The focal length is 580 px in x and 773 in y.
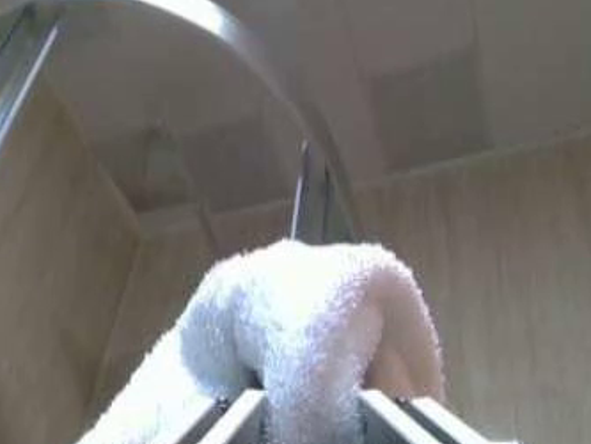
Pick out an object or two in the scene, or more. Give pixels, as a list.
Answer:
- towel (315,331)

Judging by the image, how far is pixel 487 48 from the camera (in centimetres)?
152.4

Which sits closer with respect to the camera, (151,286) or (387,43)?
(387,43)

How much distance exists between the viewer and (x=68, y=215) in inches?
68.94

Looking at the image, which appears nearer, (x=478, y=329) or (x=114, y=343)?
(x=478, y=329)

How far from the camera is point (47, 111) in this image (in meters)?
1.72

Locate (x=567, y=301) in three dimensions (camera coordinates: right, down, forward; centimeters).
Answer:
(64.4, 13.8, 140.6)

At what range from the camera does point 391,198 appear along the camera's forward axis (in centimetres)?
177.1

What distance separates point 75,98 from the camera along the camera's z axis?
1747mm

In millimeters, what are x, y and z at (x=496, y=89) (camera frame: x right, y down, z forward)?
(544, -272, 1588)

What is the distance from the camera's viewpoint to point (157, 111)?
5.579 ft

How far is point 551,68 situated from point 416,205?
0.45 meters

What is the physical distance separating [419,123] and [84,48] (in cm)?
97.7

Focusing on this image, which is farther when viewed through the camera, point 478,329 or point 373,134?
point 373,134

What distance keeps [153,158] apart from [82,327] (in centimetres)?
51.2

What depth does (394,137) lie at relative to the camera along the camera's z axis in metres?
1.71

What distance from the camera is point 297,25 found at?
1540 mm

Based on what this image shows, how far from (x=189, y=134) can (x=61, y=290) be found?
1.682ft
